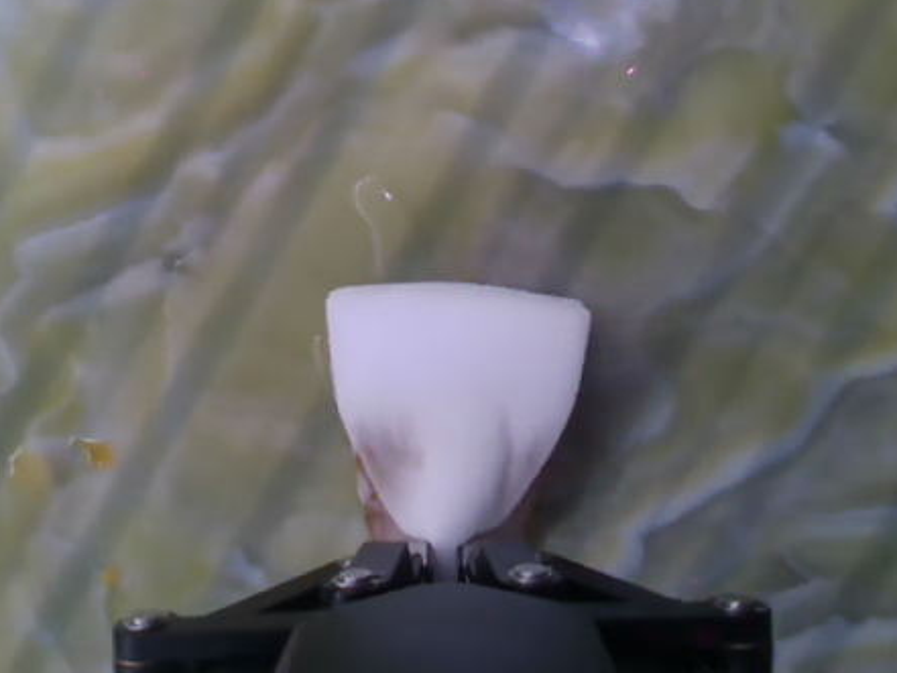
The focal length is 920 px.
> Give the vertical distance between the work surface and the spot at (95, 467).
0.000 meters.
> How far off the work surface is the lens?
0.271 meters.
